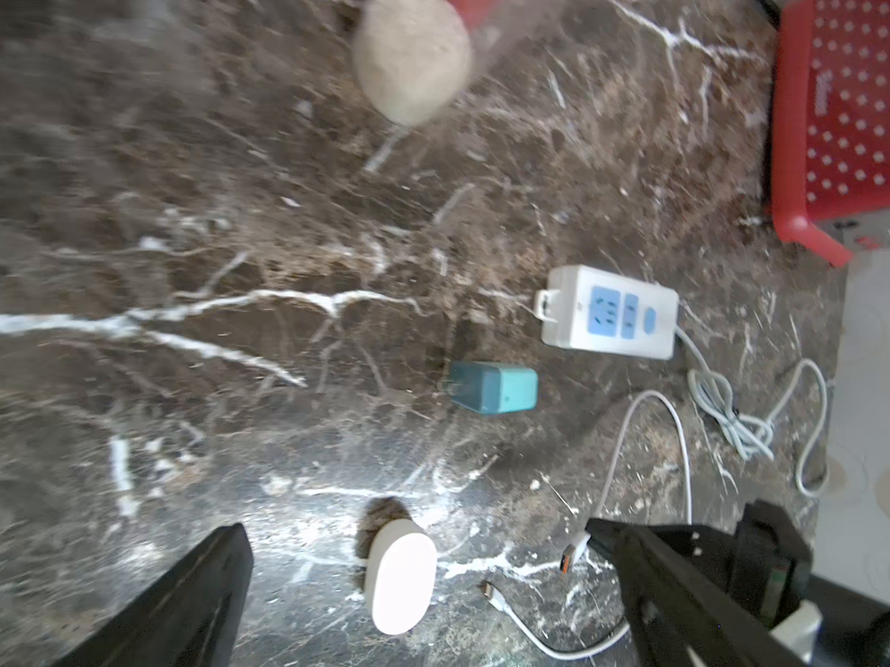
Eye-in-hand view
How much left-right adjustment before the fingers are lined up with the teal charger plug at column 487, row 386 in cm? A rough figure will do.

Right by 4cm

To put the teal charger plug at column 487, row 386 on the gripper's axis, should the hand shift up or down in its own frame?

Down

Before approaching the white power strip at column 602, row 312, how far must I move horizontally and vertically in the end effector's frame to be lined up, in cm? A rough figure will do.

Right by 13cm / down by 3cm

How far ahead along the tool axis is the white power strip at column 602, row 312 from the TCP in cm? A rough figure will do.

20cm

